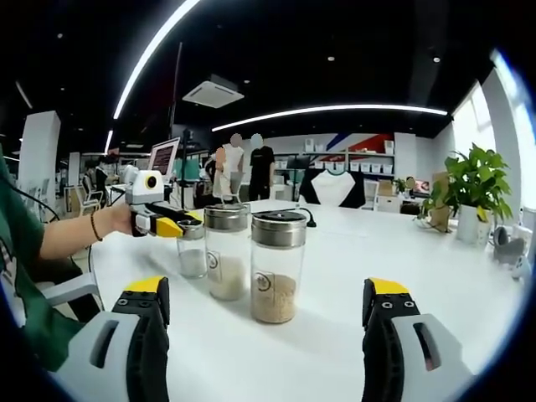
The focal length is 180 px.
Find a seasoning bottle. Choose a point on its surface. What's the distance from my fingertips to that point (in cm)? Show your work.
Where the fingertips would meet: at (280, 273), depth ≈ 12.8 cm
Seasoning bottle: at (278, 230), depth ≈ 14.7 cm
Forward = object depth - fingertip depth = 14.7 - 12.8 = 1.9 cm
Right of the fingertips ≈ -0.1 cm
Down from the fingertips ≈ -3.0 cm
Total distance = √(forward² + right² + down²) = √(1.9² + (-0.1)² + (-3.0)²) = 3.6 cm
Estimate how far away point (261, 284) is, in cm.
15.7
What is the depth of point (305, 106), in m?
3.707
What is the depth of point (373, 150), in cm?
408.0
